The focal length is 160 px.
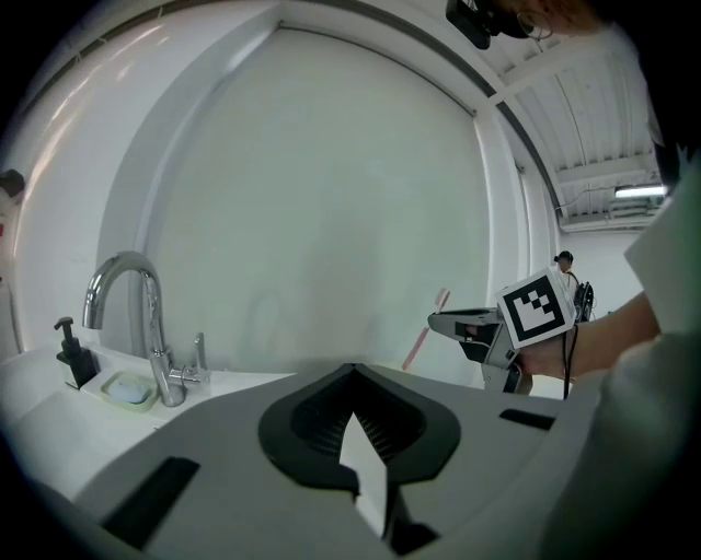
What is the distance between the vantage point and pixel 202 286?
352 mm

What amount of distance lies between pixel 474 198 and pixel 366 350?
3.284 feet

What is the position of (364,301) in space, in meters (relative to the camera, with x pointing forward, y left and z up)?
(0.520, -0.040, -0.070)

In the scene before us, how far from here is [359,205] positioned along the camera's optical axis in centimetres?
51.1

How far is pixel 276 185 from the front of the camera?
419 millimetres

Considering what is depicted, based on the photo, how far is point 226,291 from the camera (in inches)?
14.83

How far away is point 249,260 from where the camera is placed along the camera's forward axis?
0.40m

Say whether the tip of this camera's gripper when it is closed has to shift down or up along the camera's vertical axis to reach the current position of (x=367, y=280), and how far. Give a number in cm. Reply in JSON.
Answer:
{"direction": "up", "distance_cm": 4.9}

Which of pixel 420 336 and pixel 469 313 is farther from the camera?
pixel 420 336

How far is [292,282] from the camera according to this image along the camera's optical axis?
1.447ft

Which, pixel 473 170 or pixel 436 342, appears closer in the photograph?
pixel 436 342

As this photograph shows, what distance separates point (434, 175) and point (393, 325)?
2.255 ft

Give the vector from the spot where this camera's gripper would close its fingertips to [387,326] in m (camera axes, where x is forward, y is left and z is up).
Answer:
(0.443, -0.116, -0.111)

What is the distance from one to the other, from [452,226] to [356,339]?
65.5 cm

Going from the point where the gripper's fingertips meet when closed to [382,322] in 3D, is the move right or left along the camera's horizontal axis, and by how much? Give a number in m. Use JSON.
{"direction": "right", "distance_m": 0.098}

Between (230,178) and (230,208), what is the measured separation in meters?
0.10

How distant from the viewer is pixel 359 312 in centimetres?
51.5

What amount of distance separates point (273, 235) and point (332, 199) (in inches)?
8.21

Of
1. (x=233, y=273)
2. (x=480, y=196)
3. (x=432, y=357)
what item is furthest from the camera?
(x=480, y=196)

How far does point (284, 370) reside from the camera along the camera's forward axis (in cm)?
42.5

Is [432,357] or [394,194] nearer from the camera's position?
[394,194]

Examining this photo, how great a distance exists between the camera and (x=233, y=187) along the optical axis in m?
0.38

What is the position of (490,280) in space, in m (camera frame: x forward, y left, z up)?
(0.824, -0.832, -0.007)

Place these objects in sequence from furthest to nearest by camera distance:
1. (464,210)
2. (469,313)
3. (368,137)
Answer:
(464,210) → (368,137) → (469,313)

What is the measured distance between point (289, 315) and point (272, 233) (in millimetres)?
232

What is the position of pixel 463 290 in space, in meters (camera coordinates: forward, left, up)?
(0.720, -0.551, -0.055)

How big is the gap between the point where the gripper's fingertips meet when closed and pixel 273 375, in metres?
0.31
